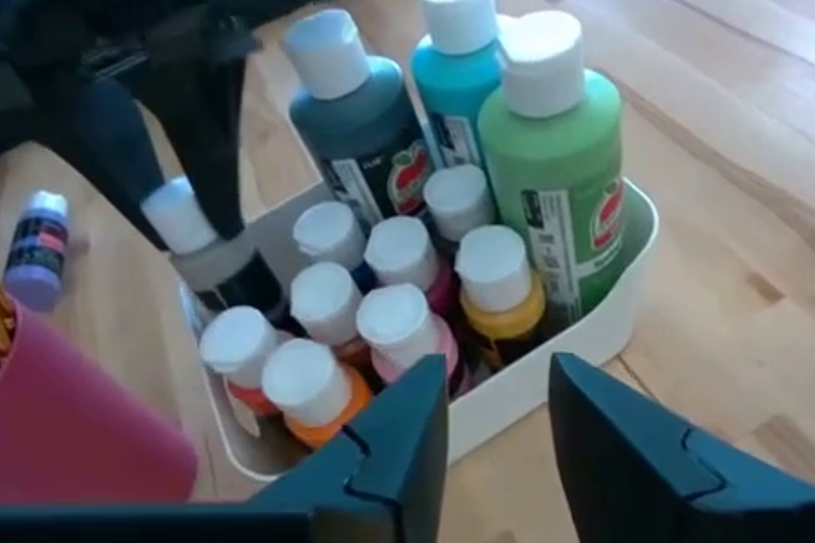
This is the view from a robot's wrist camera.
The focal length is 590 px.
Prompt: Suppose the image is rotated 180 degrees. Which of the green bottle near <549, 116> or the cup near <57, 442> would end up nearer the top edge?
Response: The cup

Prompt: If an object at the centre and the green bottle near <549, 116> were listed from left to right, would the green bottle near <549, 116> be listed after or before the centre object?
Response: After

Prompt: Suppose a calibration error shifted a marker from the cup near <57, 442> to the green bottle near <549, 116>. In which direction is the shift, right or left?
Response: Right

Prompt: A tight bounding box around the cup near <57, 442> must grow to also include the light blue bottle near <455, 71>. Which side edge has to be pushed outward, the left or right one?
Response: Right

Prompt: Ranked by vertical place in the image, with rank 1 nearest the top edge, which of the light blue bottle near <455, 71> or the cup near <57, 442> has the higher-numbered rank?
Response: The cup

